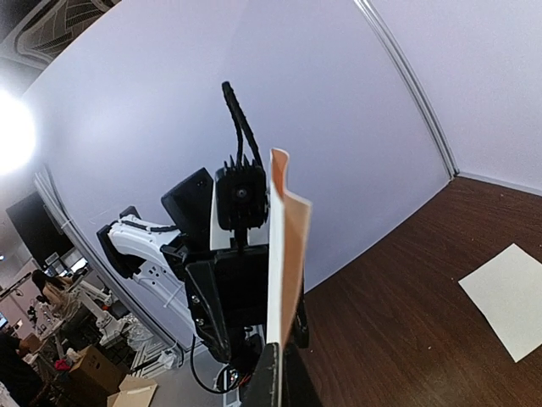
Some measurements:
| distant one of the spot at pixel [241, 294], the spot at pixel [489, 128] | The spot at pixel [489, 128] |
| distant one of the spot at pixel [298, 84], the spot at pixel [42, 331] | The spot at pixel [42, 331] |
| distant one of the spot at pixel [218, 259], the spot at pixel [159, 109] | The spot at pixel [159, 109] |
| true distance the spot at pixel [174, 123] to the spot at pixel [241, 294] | 54.2 centimetres |
